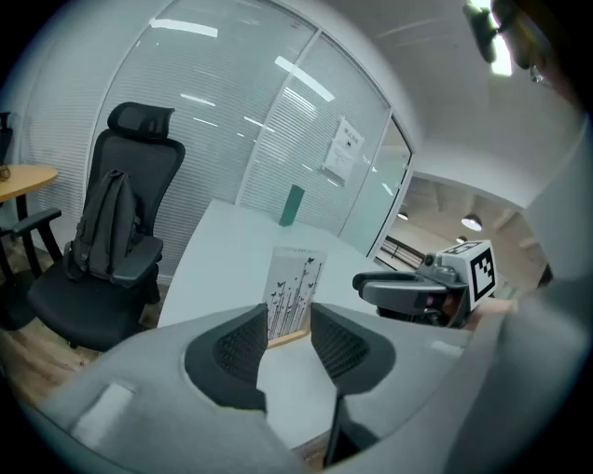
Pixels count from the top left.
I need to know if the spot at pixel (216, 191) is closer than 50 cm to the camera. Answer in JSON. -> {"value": false}
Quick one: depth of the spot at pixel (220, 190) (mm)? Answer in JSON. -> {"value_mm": 813}
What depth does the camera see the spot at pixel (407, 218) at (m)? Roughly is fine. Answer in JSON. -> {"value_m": 4.77}
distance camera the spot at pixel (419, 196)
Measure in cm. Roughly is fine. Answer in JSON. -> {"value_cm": 435}
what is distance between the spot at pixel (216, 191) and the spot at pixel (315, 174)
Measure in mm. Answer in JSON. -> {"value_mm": 743}
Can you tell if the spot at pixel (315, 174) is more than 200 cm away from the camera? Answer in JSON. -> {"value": false}
